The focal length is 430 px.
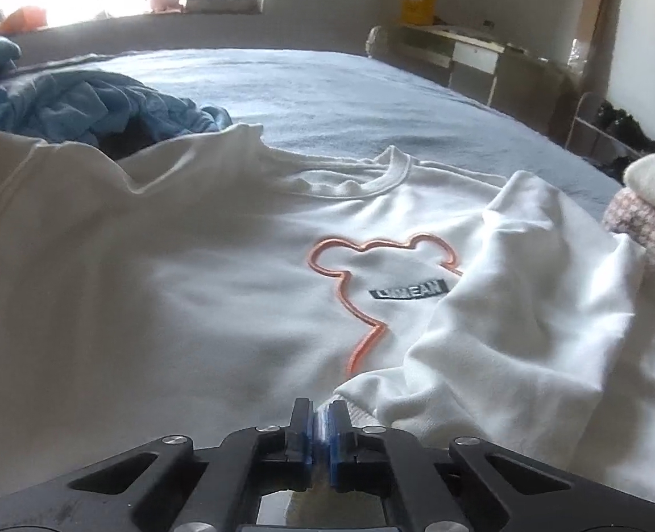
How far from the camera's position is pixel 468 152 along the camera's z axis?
557 mm

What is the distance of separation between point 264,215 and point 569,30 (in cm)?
200.3

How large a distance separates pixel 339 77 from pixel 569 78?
1.27 m

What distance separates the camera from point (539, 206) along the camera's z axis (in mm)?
367

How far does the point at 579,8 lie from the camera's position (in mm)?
1446

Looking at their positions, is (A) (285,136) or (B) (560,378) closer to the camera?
(B) (560,378)

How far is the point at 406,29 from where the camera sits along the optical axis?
1939 millimetres

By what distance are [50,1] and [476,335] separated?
2783 mm

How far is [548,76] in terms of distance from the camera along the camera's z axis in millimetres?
1566

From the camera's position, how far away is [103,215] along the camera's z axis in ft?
0.79

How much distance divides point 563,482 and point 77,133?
335 mm

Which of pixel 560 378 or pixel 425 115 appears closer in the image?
pixel 560 378

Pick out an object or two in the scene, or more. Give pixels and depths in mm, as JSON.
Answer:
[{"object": "white sweatshirt", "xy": [161, 278], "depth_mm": 225}, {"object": "grey bed", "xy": [347, 90], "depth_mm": 774}]

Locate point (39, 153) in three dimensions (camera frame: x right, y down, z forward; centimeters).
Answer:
(-16.3, -6.9, 19.9)

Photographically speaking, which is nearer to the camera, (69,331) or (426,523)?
(426,523)

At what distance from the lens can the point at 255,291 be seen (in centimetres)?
23.3

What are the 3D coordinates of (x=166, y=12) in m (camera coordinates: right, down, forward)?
(-0.731, -1.197, 1.638)

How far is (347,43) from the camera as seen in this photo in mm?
1988
